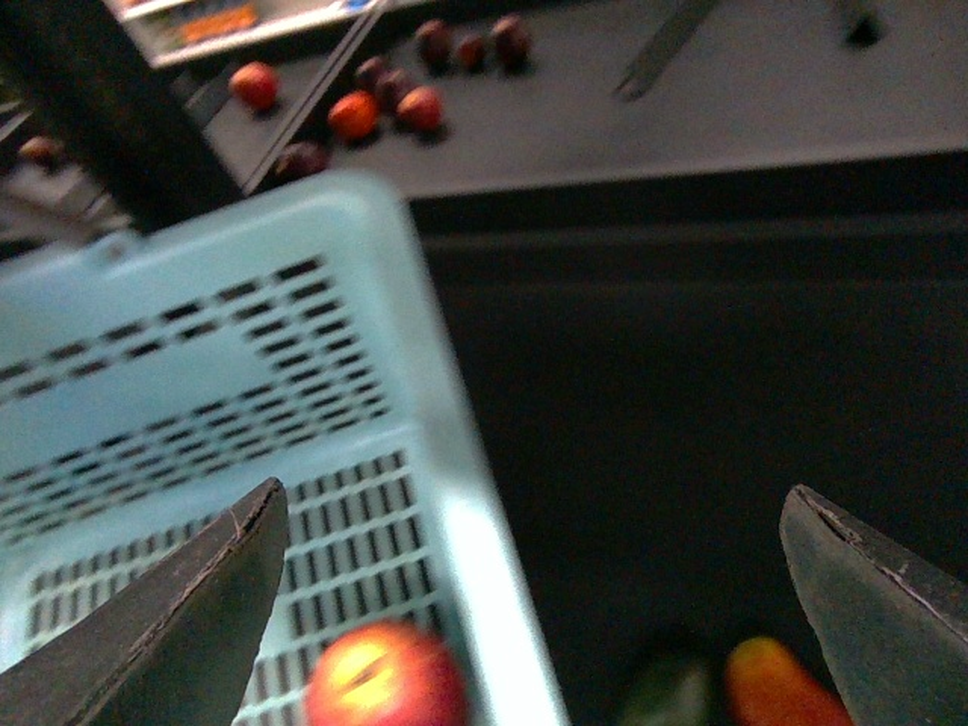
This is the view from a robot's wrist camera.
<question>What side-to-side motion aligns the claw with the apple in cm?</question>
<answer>5.2 to the left</answer>
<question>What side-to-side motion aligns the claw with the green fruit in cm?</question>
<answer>11.6 to the right</answer>
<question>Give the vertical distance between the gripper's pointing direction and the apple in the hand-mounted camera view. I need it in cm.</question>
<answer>18.0 down</answer>
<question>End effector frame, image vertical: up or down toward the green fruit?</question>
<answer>down</answer>
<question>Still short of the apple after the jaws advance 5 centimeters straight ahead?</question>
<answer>Yes</answer>
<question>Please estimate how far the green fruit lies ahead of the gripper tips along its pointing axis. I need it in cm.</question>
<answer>16.8</answer>
